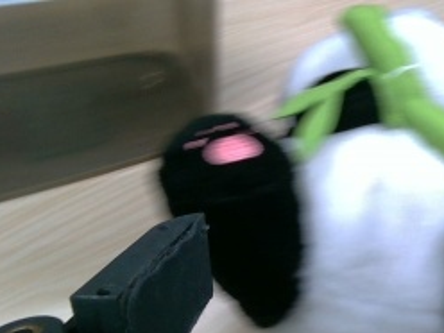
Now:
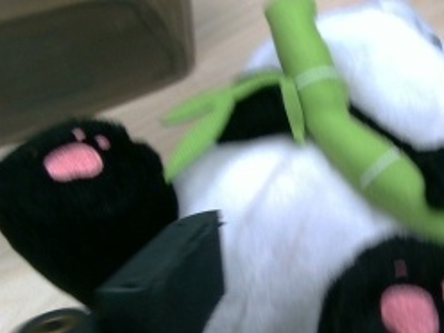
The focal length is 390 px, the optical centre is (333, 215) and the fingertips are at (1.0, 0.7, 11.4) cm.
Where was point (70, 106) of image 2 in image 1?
[83, 163]
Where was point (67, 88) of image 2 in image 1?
[80, 146]
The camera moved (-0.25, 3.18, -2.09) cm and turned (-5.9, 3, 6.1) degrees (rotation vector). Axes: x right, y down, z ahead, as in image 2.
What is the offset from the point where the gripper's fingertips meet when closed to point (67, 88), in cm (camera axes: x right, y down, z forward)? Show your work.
Same point in image 1: (80, 146)
Lens distortion: small
With the camera's turn undone = (80, 146) rotated by (5.9, -3, -6.1) degrees = (36, 131)
Parallax in y = 131 − 88 = 43 px
Pixels from centre = 131 − 215 = -84 px
Depth = (focal length × move down − pixels from centre × move ahead) / parallax = (390 × 3.18 − (-84) × (-2.09)) / 43 = (1240.2 − 175.56) / 43 = 1064.64 / 43 = 24.8 cm
Right of the camera ≈ -17.1 cm
Down from the camera ≈ -8.1 cm
From the fingertips = (right, down, depth) − fingertips = (-17.1, -8.1, 24.8) − (1.0, 0.7, 11.4) = (-18.1, -8.8, 13.4) cm
Would closing now pinch that exact spot? no
